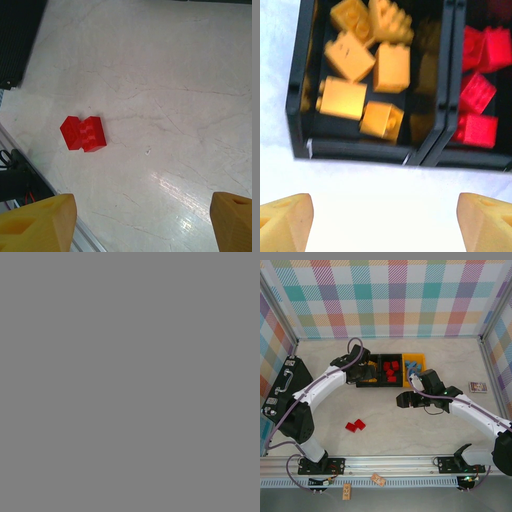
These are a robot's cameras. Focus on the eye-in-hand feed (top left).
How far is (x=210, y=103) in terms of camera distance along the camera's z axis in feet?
0.709

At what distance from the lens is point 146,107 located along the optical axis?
0.272 m

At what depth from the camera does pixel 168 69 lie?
25.3 centimetres

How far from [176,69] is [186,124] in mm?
69

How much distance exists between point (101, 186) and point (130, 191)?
59mm

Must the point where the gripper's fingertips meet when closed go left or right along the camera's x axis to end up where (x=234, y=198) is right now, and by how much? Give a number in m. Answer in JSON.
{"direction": "right", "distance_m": 0.036}

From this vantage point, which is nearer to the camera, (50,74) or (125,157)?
(125,157)

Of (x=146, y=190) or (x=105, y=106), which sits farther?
(x=105, y=106)

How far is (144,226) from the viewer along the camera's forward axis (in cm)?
26.2

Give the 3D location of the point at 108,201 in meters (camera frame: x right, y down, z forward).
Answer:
(-0.027, 0.112, 0.308)

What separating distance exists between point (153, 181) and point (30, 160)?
1.087ft

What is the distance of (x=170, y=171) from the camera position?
0.242m

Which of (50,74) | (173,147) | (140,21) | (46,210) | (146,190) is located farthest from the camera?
(50,74)

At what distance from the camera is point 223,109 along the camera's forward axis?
8.13 inches

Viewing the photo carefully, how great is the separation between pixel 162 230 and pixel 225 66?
0.660 feet

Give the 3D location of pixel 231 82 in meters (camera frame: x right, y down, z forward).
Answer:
(0.108, -0.045, 0.203)

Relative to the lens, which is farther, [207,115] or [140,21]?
[140,21]

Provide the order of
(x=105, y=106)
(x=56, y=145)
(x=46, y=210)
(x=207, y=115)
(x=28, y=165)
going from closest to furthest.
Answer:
(x=46, y=210), (x=207, y=115), (x=105, y=106), (x=56, y=145), (x=28, y=165)

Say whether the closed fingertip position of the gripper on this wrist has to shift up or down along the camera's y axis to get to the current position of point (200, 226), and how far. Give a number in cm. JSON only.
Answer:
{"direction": "down", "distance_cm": 7.3}

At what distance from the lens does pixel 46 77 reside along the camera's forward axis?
0.451 m

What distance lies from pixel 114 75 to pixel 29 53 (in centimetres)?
29.8

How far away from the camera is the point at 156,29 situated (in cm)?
26.9

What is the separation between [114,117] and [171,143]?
0.103m

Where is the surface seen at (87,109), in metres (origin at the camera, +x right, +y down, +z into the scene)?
(-0.063, -0.028, 0.352)

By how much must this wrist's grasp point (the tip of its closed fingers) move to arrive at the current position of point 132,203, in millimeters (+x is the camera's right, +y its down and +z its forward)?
(2, 69, 185)

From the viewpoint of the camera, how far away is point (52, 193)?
0.406 metres

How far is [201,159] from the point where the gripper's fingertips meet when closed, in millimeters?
147
